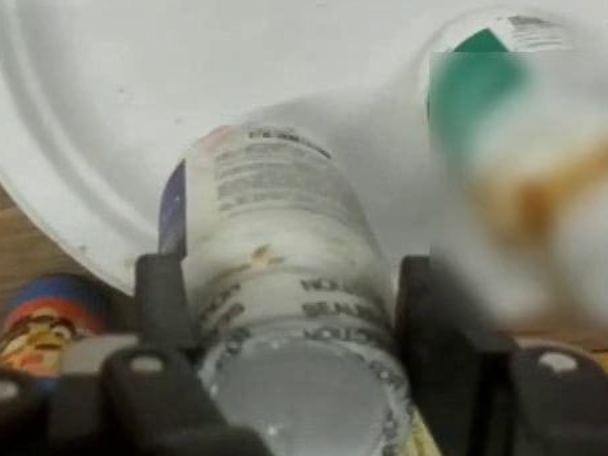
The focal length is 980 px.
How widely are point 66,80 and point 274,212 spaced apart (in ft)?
0.310

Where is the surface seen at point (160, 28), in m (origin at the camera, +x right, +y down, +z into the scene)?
(-0.038, -0.053, 0.255)

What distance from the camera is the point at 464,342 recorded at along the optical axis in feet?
0.476

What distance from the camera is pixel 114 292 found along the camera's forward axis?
11.60 inches

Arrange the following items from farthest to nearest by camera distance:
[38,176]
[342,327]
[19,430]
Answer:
1. [38,176]
2. [342,327]
3. [19,430]

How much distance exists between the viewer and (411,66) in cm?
26.9

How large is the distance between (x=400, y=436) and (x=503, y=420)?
0.036 meters

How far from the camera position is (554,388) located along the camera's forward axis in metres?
0.129

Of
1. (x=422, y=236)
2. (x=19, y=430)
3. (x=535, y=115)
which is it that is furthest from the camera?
(x=422, y=236)

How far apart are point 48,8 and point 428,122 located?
0.350 ft

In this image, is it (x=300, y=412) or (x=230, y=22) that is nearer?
(x=300, y=412)

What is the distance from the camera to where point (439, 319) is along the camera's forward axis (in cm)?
15.6

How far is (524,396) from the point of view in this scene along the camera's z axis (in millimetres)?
126

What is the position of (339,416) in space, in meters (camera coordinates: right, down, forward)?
(0.005, 0.030, 0.164)

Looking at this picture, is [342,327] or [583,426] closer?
[583,426]

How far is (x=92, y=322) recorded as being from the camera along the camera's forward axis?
27.5cm

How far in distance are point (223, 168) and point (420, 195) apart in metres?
0.095

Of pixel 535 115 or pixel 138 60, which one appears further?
pixel 138 60

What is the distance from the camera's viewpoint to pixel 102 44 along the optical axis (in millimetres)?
254

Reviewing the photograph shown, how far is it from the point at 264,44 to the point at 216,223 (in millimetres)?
91

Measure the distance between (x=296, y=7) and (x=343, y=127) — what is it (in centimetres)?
3.7

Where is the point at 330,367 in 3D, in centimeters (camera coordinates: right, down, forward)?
(0.4, 2.2, 16.0)

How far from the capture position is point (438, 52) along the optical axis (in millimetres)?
262
